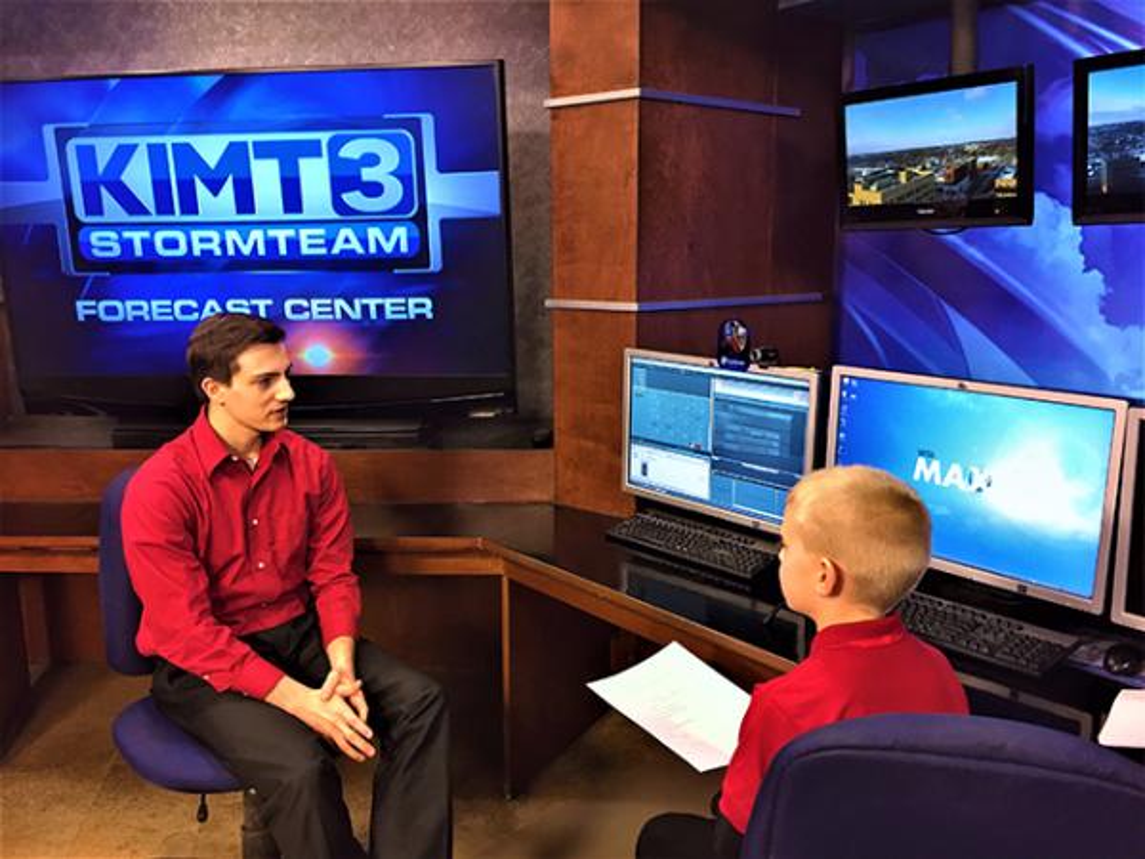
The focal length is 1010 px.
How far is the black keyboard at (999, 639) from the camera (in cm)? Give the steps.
Edge pixels: (900, 610), (1065, 658)
Actual size ≈ 28.9 cm
Size in pixels = √((1065 − 900)² + (658 − 610)²) = 172 px
Distance = focal length × actual size ÷ size in pixels = 1010 × 28.9 ÷ 172 = 169.7 cm
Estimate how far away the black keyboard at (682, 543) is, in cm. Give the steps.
Edge pixels: (623, 520), (770, 568)
Actual size ≈ 34.2 cm
Size in pixels = √((770 − 623)² + (568 − 520)²) = 155 px
Distance = focal length × actual size ÷ size in pixels = 1010 × 34.2 ÷ 155 = 222.9 cm
